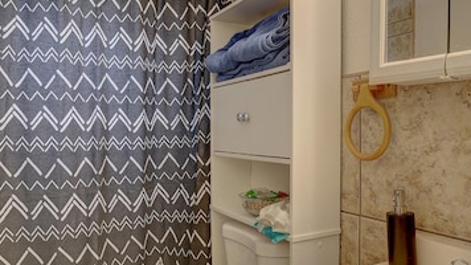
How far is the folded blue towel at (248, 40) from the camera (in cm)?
132.0
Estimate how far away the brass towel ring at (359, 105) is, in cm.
107.7
